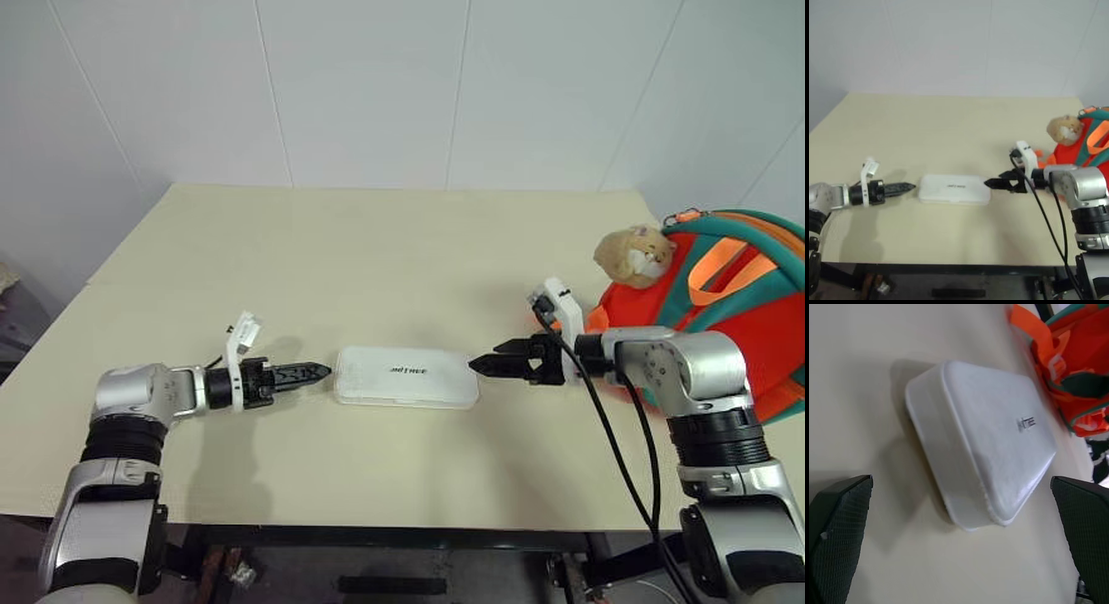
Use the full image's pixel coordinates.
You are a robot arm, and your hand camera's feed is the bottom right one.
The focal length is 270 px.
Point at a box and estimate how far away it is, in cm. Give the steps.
Position in the image: (985, 433)
Endpoints: (958, 361), (1018, 512)
Size in pixels = √((1018 - 958)² + (512 - 361)²) = 162 px
Real size ≈ 7.5 cm
Distance = focal length · real size / size in pixels = 270 · 7.5 / 162 = 12.5 cm
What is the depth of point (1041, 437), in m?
0.20
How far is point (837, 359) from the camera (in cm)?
10.8
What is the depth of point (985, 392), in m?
0.14
